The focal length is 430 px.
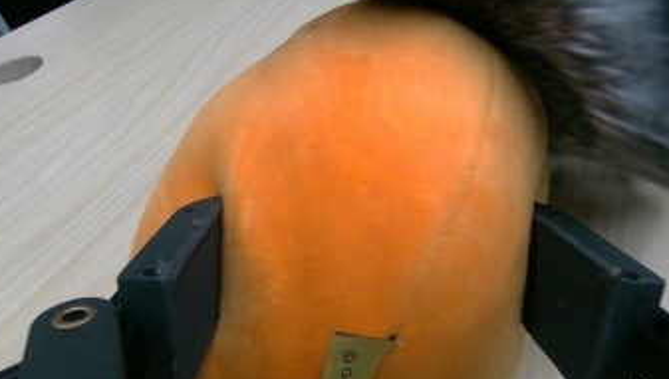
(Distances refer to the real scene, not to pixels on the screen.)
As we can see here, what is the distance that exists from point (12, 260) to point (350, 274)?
0.715 ft

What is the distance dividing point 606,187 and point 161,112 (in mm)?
274

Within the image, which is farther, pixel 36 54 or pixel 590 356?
pixel 36 54

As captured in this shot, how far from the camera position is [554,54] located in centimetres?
9.5

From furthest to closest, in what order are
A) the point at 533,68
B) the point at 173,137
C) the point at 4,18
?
the point at 4,18 > the point at 173,137 > the point at 533,68

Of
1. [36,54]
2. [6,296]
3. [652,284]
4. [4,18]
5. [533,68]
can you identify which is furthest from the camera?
[4,18]

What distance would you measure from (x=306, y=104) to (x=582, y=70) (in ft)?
0.212

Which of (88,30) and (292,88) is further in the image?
(88,30)

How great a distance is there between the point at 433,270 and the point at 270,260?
0.029 meters

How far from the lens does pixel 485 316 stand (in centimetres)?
7.7

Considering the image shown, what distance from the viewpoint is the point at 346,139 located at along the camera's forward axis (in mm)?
76

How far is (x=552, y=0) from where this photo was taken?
0.305 feet

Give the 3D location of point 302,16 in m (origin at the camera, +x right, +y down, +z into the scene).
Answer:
(-0.029, -0.154, 0.387)

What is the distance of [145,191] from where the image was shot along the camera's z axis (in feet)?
0.790

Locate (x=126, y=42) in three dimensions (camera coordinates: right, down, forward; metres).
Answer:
(-0.188, -0.132, 0.386)

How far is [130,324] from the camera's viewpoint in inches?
2.51

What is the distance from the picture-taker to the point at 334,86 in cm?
7.9

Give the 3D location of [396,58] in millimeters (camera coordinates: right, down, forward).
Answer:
(11, -24, 80)

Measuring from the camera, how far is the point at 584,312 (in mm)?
72

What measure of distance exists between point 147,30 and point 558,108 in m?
0.397

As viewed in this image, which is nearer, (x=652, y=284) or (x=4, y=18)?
(x=652, y=284)

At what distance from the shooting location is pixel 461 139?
0.076 meters

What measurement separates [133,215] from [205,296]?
17.4 centimetres
